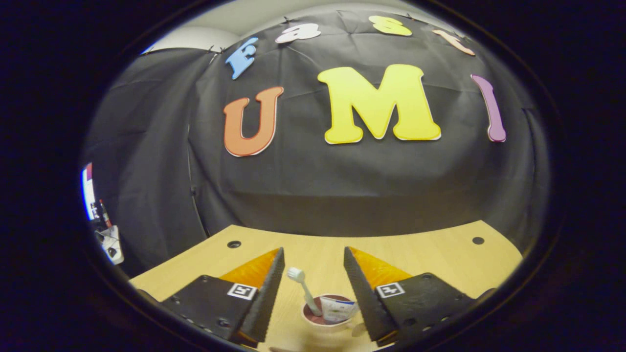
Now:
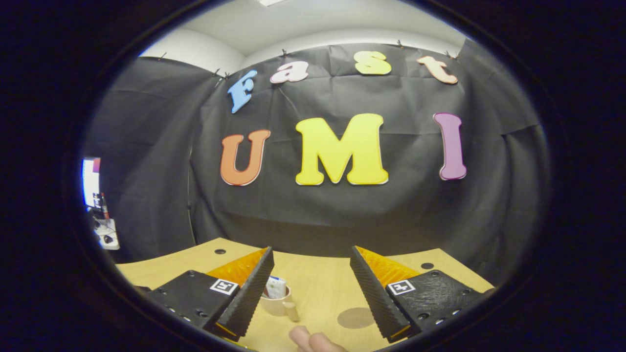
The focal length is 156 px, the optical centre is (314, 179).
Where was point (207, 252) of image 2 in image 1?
[220, 246]
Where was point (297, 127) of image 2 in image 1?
[319, 77]
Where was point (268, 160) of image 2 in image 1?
[284, 119]
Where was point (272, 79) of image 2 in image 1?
[277, 40]
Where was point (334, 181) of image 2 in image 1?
[378, 136]
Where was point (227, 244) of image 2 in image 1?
[241, 232]
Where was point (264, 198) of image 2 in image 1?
[285, 167]
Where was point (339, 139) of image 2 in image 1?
[377, 87]
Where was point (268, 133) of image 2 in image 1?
[280, 89]
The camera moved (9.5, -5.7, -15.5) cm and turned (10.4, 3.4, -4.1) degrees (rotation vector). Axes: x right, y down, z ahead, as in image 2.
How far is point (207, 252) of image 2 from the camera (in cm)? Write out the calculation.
In image 1: (220, 246)
Lens distortion: too large to triangulate
Estimated depth ≈ 53.2 cm
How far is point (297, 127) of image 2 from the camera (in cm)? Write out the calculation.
In image 1: (319, 77)
Lens distortion: too large to triangulate
Estimated depth ≈ 69.4 cm
